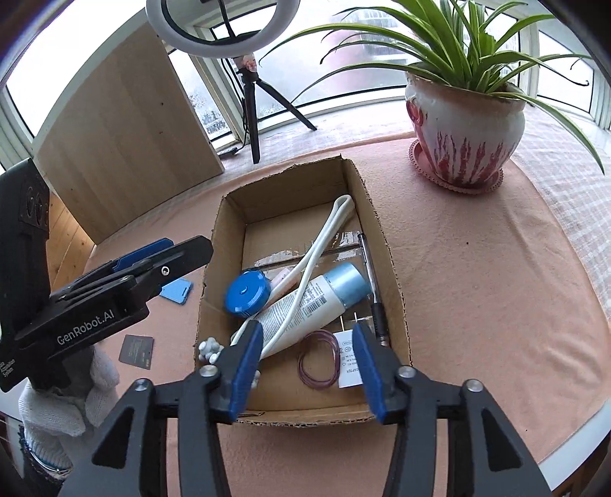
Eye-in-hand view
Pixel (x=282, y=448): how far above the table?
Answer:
0.000 m
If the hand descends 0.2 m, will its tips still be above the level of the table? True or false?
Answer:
false
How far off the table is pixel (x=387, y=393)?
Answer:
0.138 m
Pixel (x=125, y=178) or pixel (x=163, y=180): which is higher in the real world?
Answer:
pixel (x=125, y=178)
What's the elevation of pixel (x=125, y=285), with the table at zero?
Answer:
0.175 m
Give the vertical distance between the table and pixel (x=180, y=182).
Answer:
0.024 m
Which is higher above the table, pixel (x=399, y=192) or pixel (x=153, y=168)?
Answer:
pixel (x=153, y=168)
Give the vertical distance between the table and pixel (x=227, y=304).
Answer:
0.034 m
